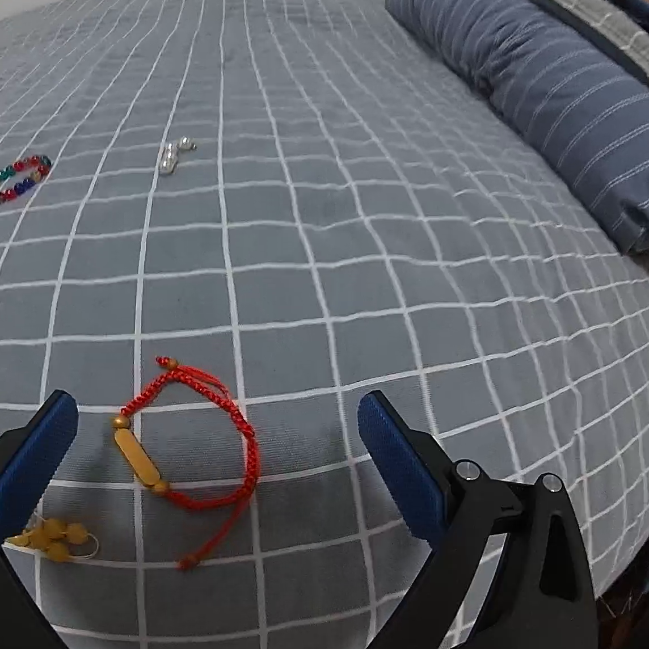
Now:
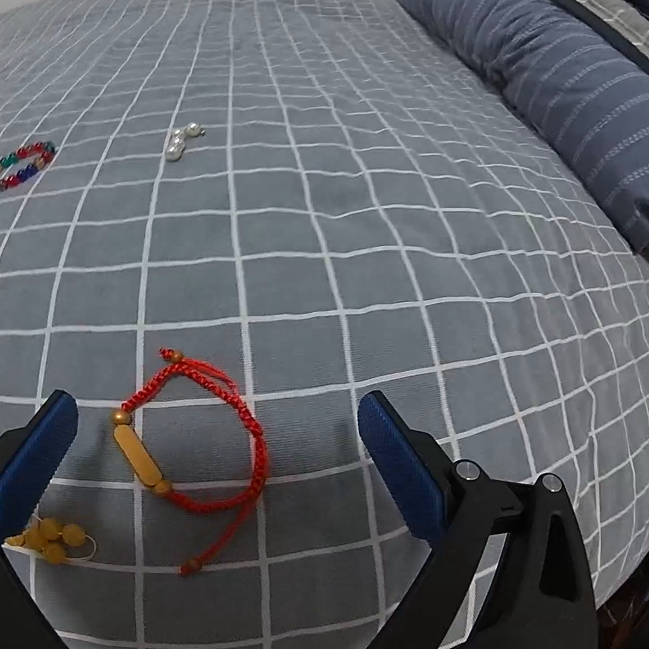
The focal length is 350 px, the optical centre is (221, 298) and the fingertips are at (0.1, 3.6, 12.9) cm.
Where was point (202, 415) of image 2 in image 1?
[197, 418]
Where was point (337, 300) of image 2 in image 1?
[324, 309]
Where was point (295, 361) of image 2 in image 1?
[285, 367]
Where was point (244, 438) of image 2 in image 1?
[237, 439]
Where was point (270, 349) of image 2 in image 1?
[261, 355]
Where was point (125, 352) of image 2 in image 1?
[123, 360]
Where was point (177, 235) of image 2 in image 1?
[171, 248]
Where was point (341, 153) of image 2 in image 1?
[328, 165]
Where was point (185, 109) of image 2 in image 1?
[177, 122]
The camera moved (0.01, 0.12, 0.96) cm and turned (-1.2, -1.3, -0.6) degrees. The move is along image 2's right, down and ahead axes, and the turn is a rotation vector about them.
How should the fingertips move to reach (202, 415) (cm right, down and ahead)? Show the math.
Match in image 1: (197, 418)
Lens distortion: small
Without the rotation = (197, 418) rotated by (1.2, 1.3, 0.6) degrees = (204, 409)
Disparity in y = 409 − 415 = -6 px, too small to triangulate
Estimated depth ≈ 14.2 cm
Right of the camera ≈ -0.8 cm
Down from the camera ≈ 4.9 cm
From the fingertips = (right, down, depth) − fingertips = (-0.8, 4.9, 14.2) − (0.1, 3.6, 12.9) = (-0.9, 1.3, 1.3) cm
If I closed now, would that point be between the fingertips? maybe
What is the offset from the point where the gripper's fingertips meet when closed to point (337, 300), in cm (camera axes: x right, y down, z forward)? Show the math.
Match in image 1: (324, 309)
Lens distortion: small
Without the rotation = (324, 309) rotated by (1.2, 1.3, 0.6) degrees = (333, 303)
Disparity in x = 333 − 337 = -4 px, too small to triangulate
Estimated depth ≈ 16.9 cm
Right of the camera ≈ 5.8 cm
Down from the camera ≈ 0.1 cm
From the fingertips = (right, down, depth) − fingertips = (5.8, 0.1, 16.9) − (0.1, 3.6, 12.9) = (5.7, -3.5, 4.0) cm
If I closed now, would that point be between the fingertips? no
